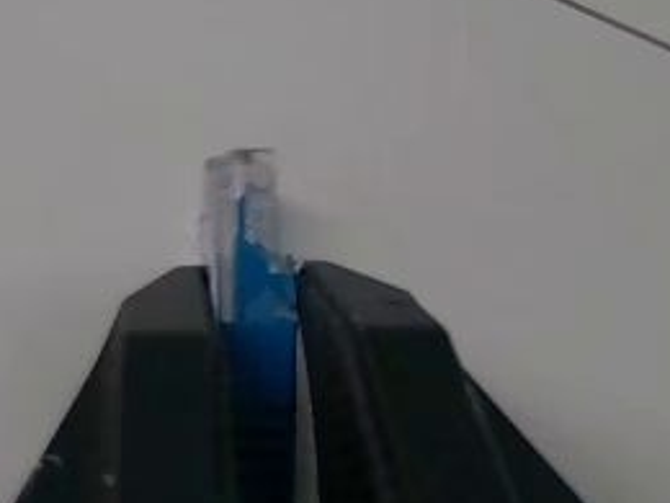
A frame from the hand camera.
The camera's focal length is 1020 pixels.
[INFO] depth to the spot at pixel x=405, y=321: 0.081 metres
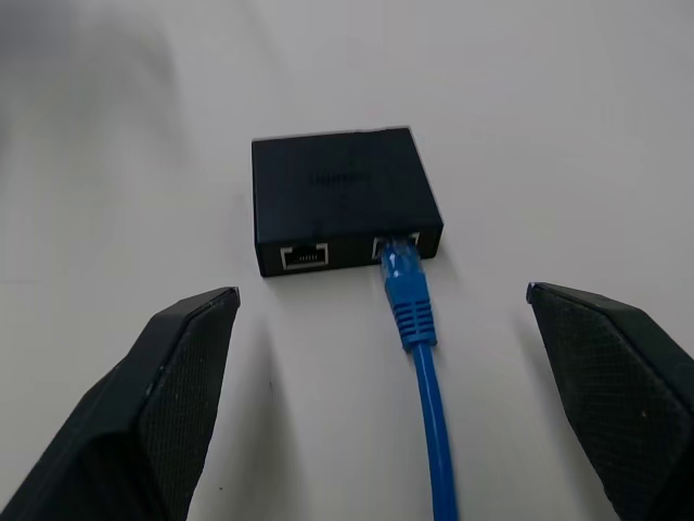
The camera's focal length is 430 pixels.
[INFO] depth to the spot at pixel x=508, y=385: 0.117 metres
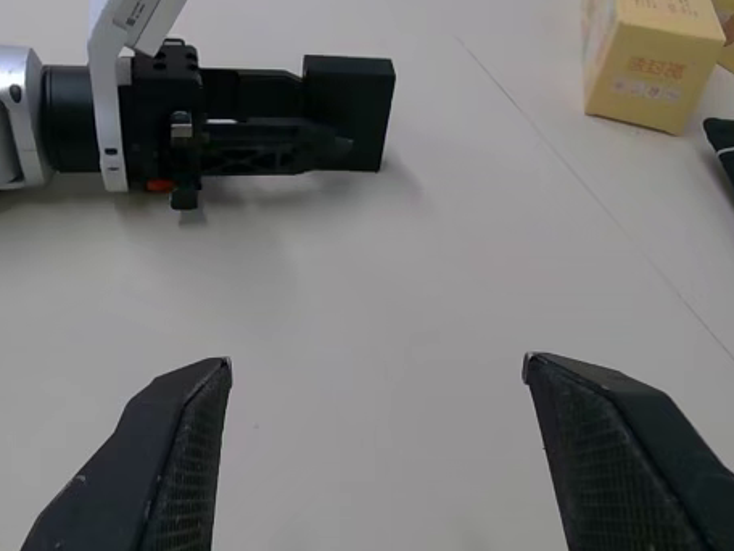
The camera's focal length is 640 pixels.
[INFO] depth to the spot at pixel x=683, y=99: 0.450 metres
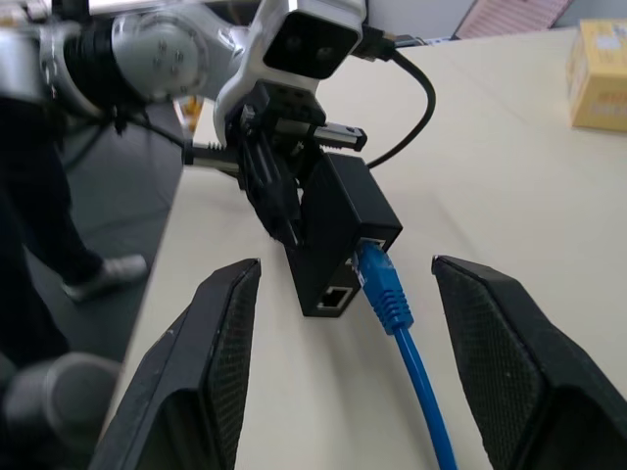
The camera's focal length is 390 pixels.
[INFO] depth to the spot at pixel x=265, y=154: 0.187 metres
